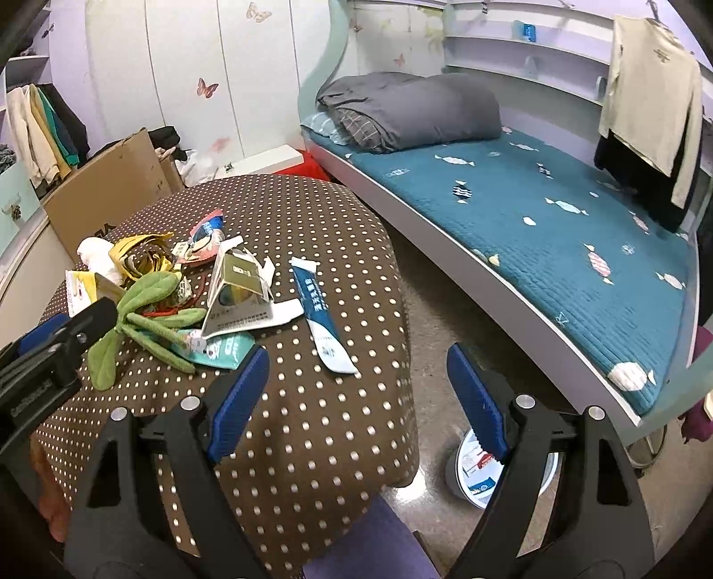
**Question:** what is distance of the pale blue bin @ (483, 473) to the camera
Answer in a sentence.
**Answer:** It's 57.8cm away.

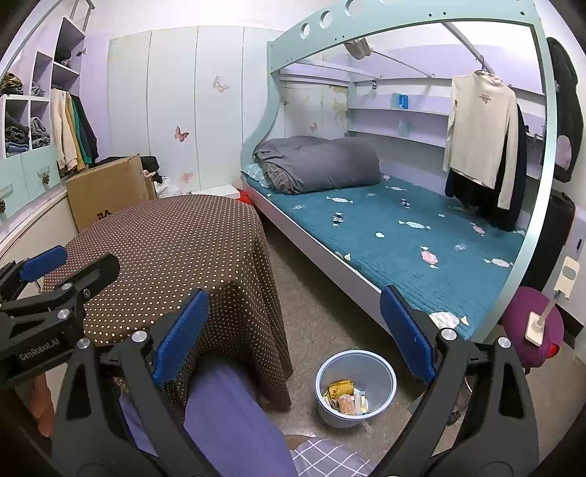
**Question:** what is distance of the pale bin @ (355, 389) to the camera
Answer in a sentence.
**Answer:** It's 70.5cm away.

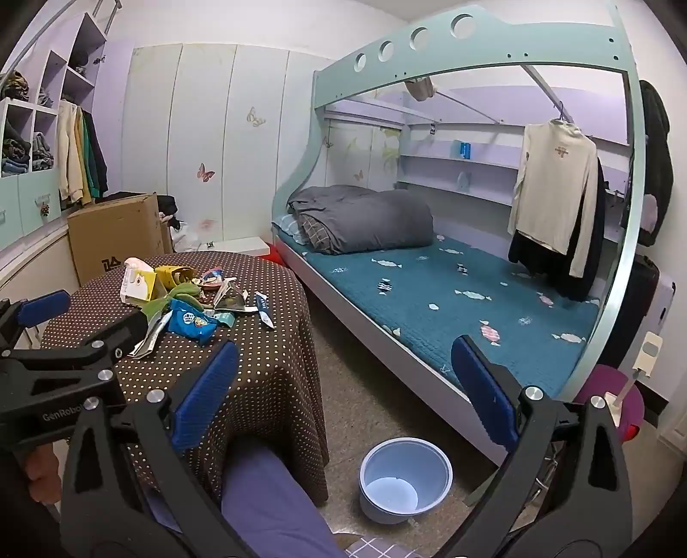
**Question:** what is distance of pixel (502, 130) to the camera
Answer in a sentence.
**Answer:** It's 142.2cm away.

